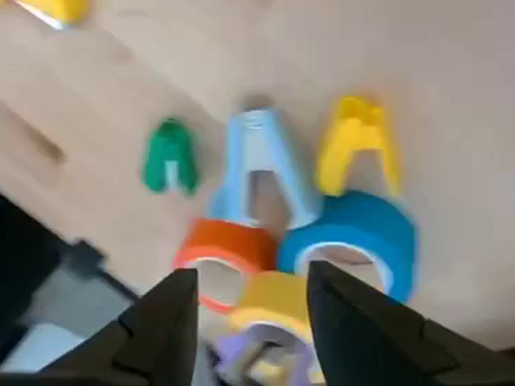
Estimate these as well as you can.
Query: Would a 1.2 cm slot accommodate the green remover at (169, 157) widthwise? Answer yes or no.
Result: No
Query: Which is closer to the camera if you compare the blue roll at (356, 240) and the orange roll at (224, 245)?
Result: The blue roll is nearer the lens.
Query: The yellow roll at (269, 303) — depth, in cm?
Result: Its depth is about 21.4 cm.
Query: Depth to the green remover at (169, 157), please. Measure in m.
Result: It's about 0.218 m away.
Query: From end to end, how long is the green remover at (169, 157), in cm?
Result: It's 3.6 cm long.
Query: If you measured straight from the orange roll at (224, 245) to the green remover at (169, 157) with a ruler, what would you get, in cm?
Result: I'd say 5.6 cm.
